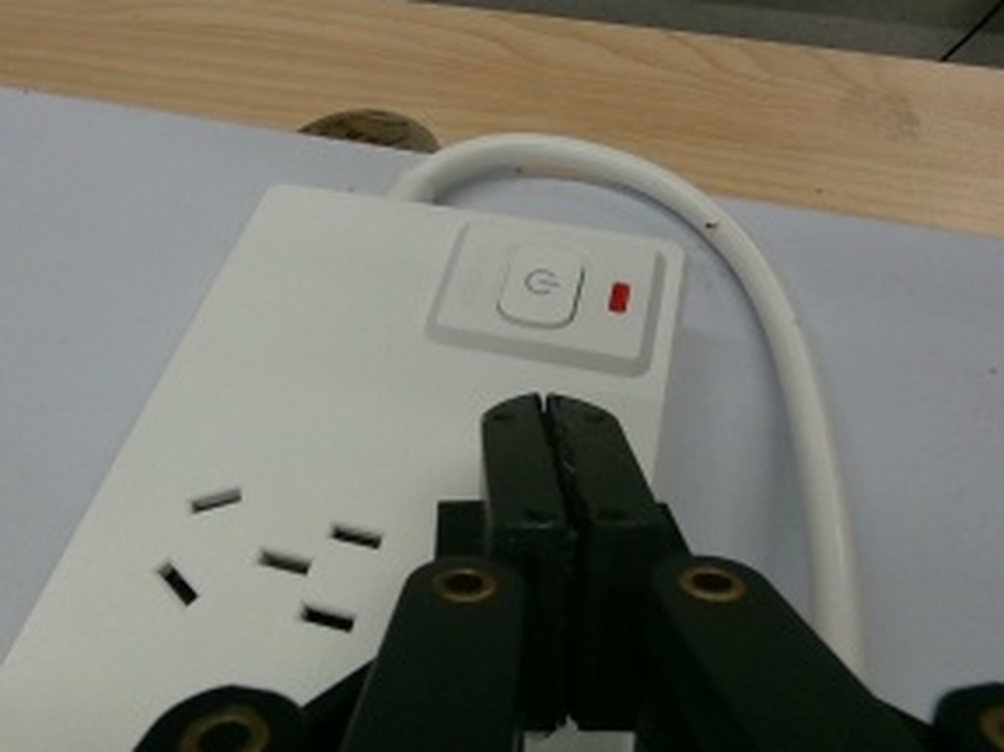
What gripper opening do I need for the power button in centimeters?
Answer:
1.2 cm
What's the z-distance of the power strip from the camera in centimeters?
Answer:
13.6 cm
